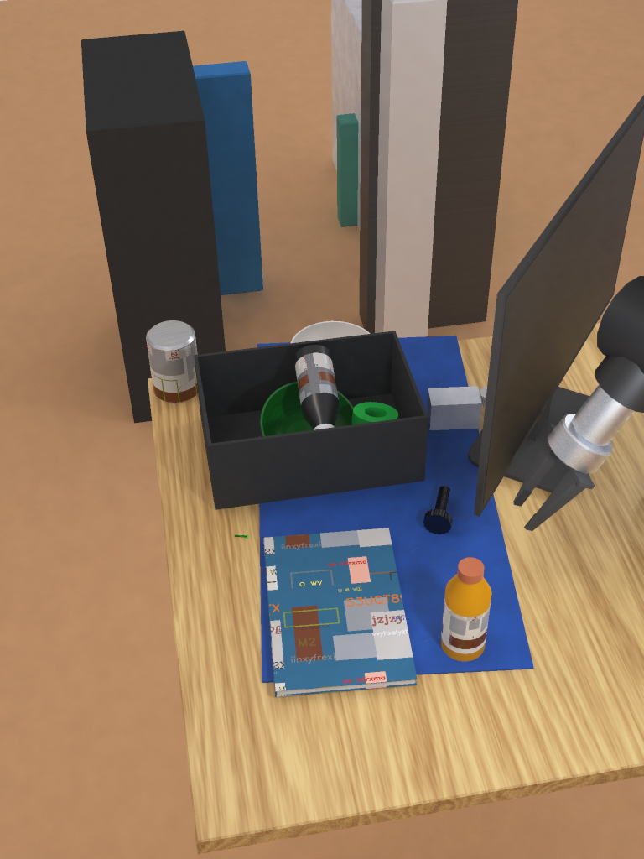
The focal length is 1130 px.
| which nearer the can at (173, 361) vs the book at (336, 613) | the book |
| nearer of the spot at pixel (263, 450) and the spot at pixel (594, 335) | the spot at pixel (263, 450) |
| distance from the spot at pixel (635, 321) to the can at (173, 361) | 0.81m |
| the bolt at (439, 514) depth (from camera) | 1.52m |
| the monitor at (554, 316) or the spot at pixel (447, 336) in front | the monitor at (554, 316) |
